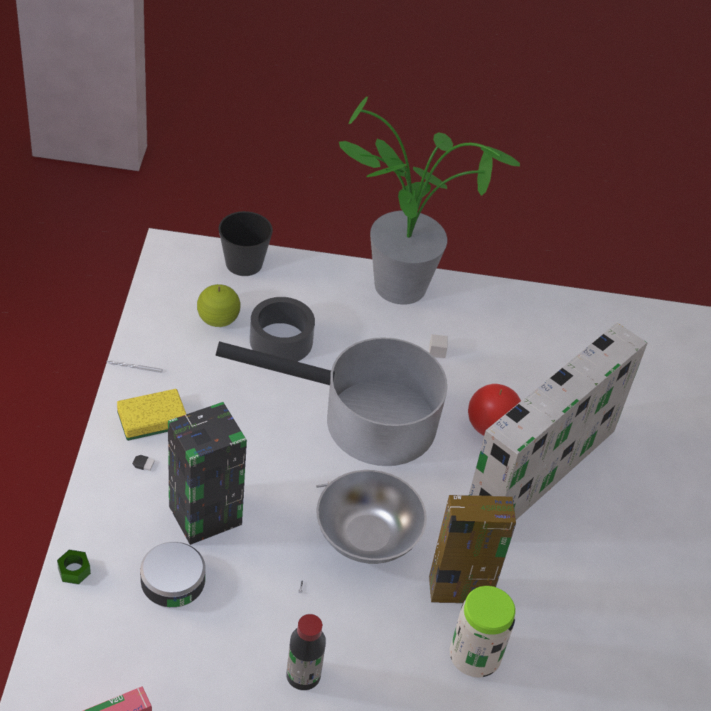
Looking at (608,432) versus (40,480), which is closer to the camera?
(608,432)

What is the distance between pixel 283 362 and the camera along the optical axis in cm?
189.6

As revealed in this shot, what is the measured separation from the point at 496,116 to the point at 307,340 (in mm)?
1862

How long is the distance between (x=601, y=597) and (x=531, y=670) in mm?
158

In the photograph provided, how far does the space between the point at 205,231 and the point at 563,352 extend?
4.559ft

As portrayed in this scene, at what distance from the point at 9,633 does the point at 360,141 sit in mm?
1688

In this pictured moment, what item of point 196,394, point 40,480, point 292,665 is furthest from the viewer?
point 40,480

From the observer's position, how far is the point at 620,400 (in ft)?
6.34

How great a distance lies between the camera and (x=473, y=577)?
1.73 meters

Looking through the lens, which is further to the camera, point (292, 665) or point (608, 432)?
point (608, 432)

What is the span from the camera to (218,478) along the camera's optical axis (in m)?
1.72

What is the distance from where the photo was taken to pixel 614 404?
1.92 m

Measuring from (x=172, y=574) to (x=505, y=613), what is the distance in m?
0.43

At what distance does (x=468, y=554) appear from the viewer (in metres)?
1.69

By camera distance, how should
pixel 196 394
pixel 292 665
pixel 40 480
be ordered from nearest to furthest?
pixel 292 665, pixel 196 394, pixel 40 480

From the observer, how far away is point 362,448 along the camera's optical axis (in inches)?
74.90

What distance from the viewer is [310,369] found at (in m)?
1.90

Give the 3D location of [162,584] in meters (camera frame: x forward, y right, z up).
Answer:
(1.711, -0.249, -0.296)

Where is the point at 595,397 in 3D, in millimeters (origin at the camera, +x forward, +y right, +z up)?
(1825, 331, -58)

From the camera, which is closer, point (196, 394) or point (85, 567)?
point (85, 567)

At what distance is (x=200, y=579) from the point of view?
1725 mm

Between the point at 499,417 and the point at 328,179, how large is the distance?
1649mm

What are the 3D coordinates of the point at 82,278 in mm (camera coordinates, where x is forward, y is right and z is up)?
(3124, -643, 182)
